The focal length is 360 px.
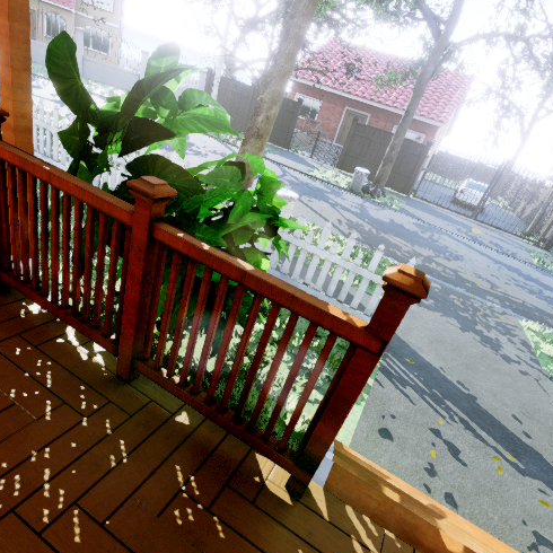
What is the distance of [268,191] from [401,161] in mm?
17386

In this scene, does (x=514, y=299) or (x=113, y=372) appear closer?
(x=113, y=372)

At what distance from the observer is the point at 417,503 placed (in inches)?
86.0

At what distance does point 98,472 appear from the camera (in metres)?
1.45

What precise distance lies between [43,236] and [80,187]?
47 cm

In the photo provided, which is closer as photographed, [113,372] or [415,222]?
[113,372]

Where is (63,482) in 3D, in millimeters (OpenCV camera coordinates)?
(-851, 825, 1375)

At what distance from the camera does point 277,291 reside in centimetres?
135

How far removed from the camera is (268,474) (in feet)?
5.50

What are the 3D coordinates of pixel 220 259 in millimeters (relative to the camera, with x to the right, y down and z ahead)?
(-221, -65, 1424)

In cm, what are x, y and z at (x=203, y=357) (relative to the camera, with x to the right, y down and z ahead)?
(-34, 38, 164)

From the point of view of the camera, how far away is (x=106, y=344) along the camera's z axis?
190cm

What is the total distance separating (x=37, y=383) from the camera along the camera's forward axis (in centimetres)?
174

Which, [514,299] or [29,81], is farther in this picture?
[514,299]

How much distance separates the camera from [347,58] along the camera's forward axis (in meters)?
25.9

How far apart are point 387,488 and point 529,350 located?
567cm

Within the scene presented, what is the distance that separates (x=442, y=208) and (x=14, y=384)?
19.5 m

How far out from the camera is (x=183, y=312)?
162cm

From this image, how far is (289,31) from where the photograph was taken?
7.39 m

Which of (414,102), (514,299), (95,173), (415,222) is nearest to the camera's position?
(95,173)

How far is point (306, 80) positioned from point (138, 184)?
25.9m

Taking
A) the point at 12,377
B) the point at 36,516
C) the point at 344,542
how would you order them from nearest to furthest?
1. the point at 36,516
2. the point at 344,542
3. the point at 12,377

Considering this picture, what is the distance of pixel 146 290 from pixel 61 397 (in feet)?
2.23
